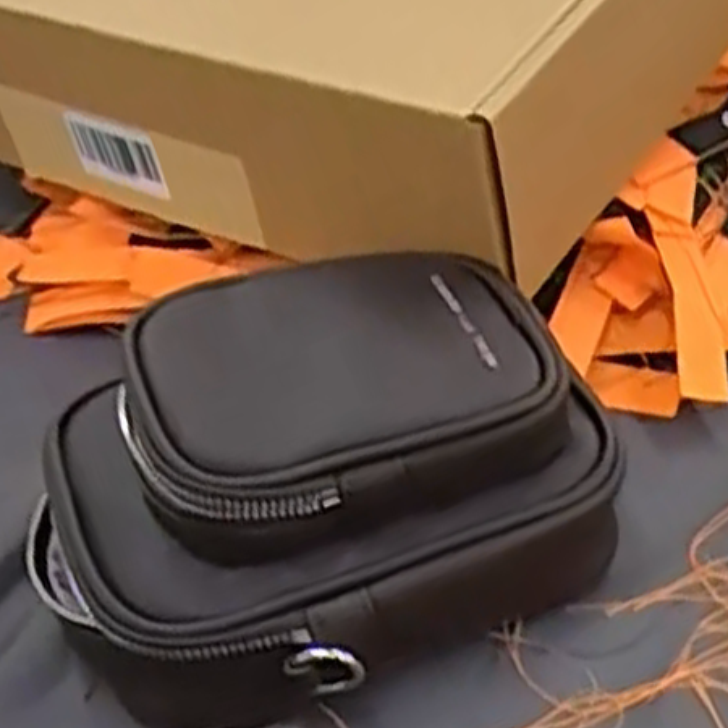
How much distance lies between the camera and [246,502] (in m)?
0.346

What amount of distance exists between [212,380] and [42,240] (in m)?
0.197

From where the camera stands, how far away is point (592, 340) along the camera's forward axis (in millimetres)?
475

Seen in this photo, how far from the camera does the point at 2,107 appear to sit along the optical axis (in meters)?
0.527

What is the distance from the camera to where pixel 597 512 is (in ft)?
1.246

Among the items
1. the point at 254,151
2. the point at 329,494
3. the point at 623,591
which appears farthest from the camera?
the point at 254,151

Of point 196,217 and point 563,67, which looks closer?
point 563,67

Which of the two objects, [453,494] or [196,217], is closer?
[453,494]

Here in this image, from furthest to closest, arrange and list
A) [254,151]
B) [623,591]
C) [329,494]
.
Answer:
[254,151] > [623,591] > [329,494]

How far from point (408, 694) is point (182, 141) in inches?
8.87

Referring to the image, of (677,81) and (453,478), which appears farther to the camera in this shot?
(677,81)

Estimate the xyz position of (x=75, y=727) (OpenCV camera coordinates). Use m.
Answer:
(-0.091, 0.115, 0.383)

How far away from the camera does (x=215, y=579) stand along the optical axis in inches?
14.13

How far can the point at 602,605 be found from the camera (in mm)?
392

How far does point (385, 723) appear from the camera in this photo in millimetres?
372

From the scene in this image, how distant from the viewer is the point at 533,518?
14.67 inches

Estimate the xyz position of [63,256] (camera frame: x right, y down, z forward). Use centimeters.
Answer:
(-12.6, -4.4, 53.7)

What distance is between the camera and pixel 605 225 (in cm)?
48.1

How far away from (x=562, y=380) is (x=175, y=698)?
0.515 feet

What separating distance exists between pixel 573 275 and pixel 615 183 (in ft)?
0.130

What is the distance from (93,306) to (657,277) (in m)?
0.233

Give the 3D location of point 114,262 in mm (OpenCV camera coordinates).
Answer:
(-103, -41, 528)

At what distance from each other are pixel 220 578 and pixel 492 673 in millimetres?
93
